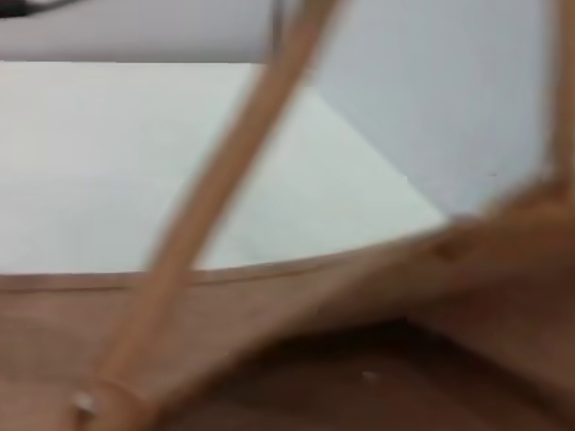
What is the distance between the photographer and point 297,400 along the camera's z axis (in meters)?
0.431

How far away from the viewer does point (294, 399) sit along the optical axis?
432mm

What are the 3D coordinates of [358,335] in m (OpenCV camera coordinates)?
(0.041, 0.069, 0.490)

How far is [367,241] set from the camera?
1.987 ft

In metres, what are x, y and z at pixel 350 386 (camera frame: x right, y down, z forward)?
(0.033, 0.091, 0.447)

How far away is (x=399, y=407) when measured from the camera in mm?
437

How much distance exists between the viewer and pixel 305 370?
454 mm

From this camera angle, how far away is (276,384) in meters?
0.440

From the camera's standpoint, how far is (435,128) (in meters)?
0.667

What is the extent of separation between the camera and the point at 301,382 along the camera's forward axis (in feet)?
1.457

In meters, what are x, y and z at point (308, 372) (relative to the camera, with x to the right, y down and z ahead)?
(0.011, 0.084, 0.452)

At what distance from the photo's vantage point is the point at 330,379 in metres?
0.450
